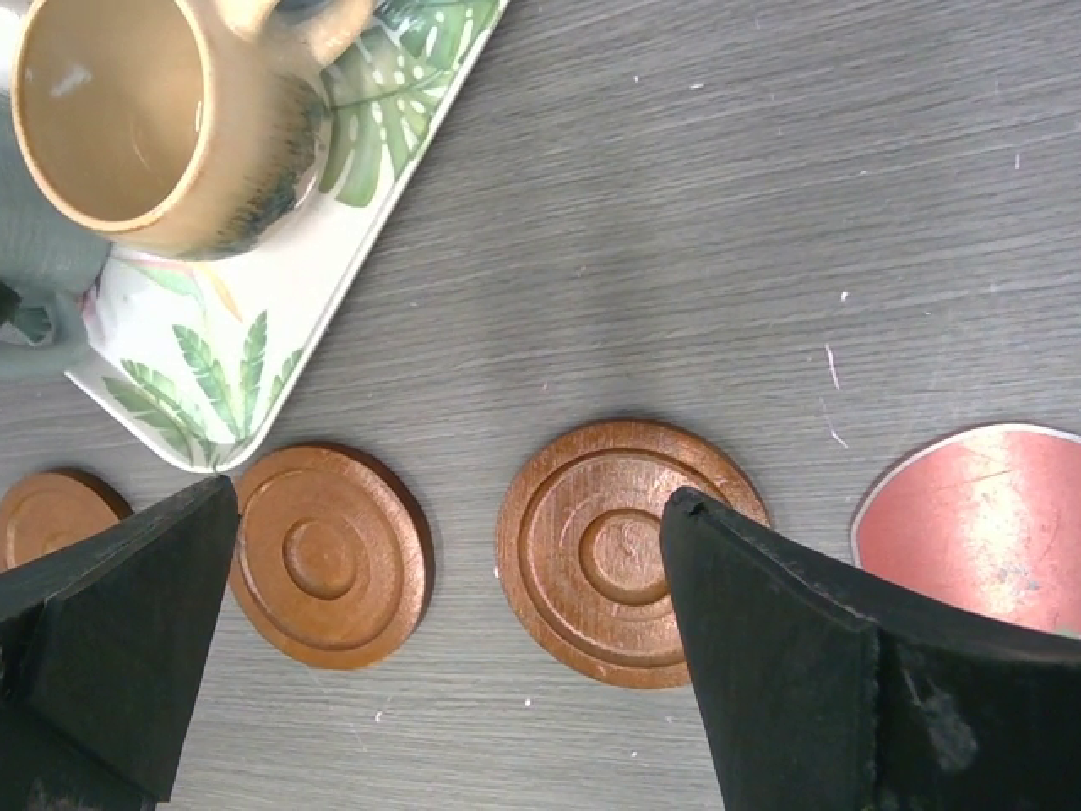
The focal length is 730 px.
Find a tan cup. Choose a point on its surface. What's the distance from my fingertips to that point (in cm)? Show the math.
Where the fingertips would meet: pixel (444, 503), depth ≈ 14.9 cm
Tan cup: pixel (166, 92), depth ≈ 28.5 cm
Forward = object depth - fingertip depth = 28.5 - 14.9 = 13.6 cm
Right of the fingertips ≈ -11.2 cm
Down from the fingertips ≈ -14.5 cm
Straight-line distance = √(forward² + right² + down²) = √(13.6² + (-11.2)² + (-14.5)²) = 22.8 cm
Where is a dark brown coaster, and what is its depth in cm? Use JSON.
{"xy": [580, 519], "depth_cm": 29.4}
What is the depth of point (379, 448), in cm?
33.0
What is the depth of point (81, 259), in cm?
34.1
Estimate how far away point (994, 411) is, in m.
0.244
